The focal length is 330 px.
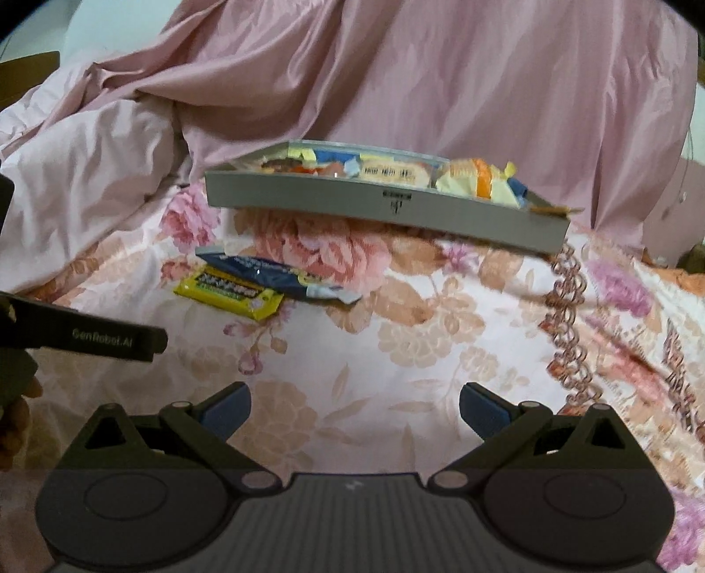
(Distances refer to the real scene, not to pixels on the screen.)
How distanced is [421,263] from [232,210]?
0.216 meters

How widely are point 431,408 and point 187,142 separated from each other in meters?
0.506

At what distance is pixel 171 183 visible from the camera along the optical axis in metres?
0.435

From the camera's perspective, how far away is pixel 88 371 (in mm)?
190

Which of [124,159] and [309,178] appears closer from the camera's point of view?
[309,178]

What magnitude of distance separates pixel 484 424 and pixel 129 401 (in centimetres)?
22.0

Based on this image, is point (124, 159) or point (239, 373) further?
point (124, 159)

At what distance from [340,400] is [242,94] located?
43.4cm

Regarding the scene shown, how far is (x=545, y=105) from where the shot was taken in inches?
17.20

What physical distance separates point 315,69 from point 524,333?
491mm

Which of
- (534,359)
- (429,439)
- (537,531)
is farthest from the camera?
(534,359)

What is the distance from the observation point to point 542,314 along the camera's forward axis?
292mm

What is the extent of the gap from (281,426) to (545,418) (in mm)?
160

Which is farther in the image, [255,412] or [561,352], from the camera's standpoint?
[561,352]

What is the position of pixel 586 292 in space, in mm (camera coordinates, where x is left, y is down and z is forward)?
(-227, -14, 262)

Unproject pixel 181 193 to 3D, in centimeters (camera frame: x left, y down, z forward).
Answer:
(22.0, -14.3, 35.5)

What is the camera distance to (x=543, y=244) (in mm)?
265

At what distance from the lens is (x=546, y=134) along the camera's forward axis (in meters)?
0.476

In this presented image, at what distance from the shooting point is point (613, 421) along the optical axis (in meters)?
0.064

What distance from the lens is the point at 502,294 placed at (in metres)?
0.298

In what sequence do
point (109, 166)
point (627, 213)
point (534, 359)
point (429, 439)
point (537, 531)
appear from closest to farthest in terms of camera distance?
point (537, 531)
point (429, 439)
point (534, 359)
point (109, 166)
point (627, 213)

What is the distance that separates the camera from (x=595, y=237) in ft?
1.117

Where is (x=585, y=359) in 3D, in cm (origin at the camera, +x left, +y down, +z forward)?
(-21.6, 5.0, 24.8)
